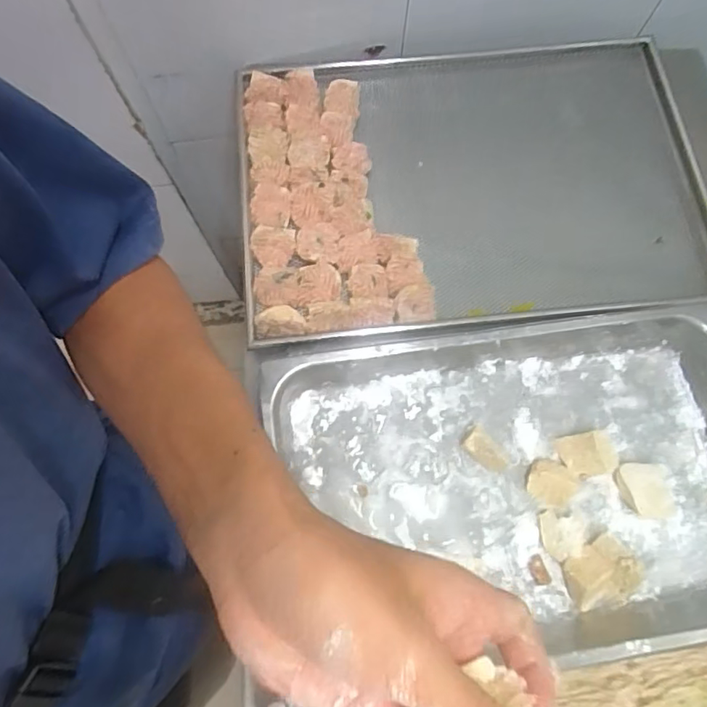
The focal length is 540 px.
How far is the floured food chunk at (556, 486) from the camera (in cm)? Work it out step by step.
Edge pixels: (526, 483), (579, 483)
Actual span: about 5.8 cm
Span in pixels = 579 - 526 = 53 px
Distance from the camera = focal length * actual span / span in pixels = 540 * 5.8 / 53 = 59.1 cm
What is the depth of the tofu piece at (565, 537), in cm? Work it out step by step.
Edge pixels: (562, 513), (562, 564)
Actual span: about 5.3 cm
Span in pixels = 564 - 513 = 51 px
Distance from the camera = focal length * actual span / span in pixels = 540 * 5.3 / 51 = 56.1 cm
